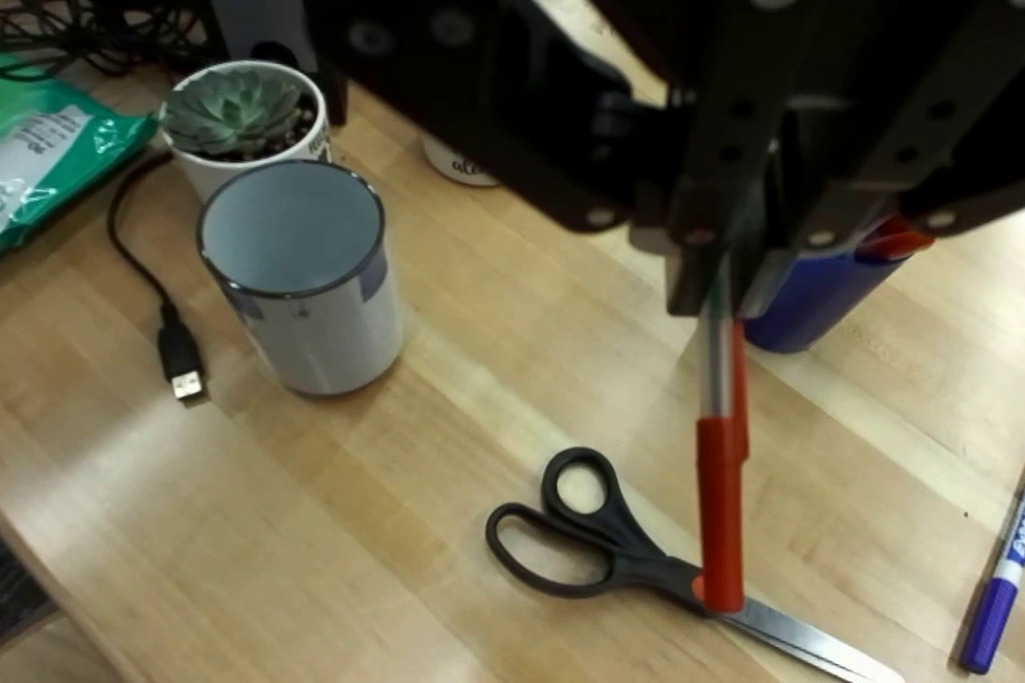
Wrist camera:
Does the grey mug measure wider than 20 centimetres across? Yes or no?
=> No.
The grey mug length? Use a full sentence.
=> The span of the grey mug along its longest direction is 11.7 centimetres.
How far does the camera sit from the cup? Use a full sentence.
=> The photo places the cup at a depth of 37.8 centimetres.
